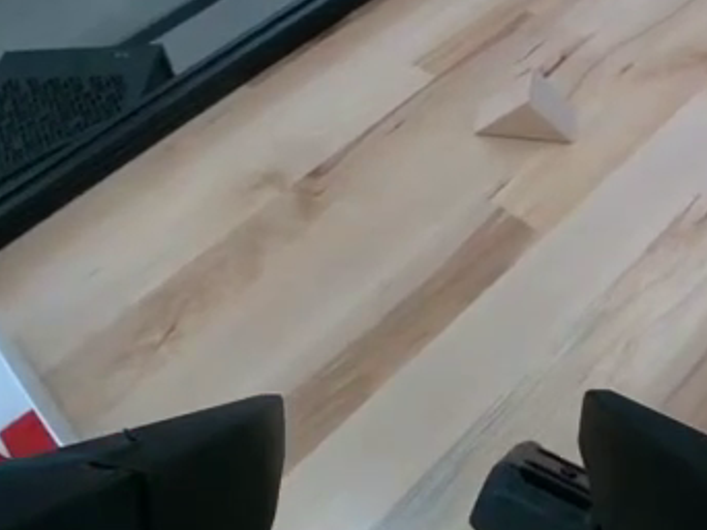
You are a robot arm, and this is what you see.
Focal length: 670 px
Operator: Along the direction of approach, how far does the block at [530, 112] lie ahead of the tips in cm?
Robot: around 29.8 centimetres
Operator: How far left/right must the TCP travel to sit in line with the block at [530, 112] in cm?
Robot: 8.0 centimetres to the right
Operator: need the TCP aimed at the block at [530, 112], camera frame up or down?
Robot: up
